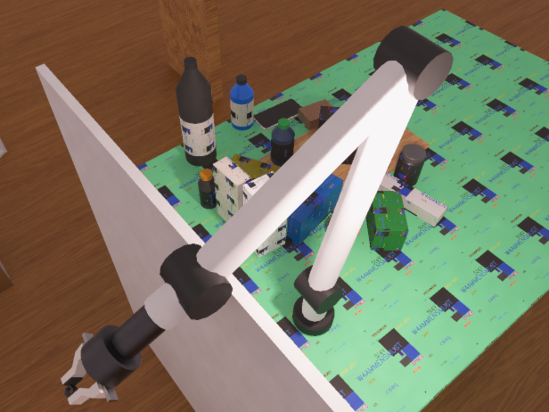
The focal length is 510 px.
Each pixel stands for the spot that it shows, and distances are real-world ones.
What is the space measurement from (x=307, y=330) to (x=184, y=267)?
508 millimetres

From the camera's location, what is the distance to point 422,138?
1495 millimetres

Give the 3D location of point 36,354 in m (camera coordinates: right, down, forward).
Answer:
(-0.946, 0.592, 1.947)

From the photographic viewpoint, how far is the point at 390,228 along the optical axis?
117.9 cm

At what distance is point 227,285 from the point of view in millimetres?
639

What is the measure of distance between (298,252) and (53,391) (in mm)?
1245

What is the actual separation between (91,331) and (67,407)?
0.311 m

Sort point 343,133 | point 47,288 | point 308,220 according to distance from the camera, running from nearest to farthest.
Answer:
1. point 343,133
2. point 308,220
3. point 47,288

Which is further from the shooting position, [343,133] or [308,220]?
[308,220]

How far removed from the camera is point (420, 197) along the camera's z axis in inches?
51.12

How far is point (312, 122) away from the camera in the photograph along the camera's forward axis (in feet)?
4.872

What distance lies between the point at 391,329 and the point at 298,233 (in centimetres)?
30.0

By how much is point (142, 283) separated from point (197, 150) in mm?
385

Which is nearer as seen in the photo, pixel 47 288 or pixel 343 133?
pixel 343 133

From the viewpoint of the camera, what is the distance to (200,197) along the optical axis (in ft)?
4.221

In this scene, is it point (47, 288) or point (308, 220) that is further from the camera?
point (47, 288)

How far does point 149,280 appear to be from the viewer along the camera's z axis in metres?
1.212

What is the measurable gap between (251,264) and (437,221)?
0.471m

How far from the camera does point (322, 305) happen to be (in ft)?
3.226

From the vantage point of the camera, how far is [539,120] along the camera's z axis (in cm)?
155.7

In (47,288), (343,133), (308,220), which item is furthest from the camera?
(47,288)

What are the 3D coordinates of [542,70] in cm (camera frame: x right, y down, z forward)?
(87.4, -44.3, 171.9)

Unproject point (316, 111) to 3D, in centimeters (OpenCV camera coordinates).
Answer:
(12.4, -28.0, 150.8)
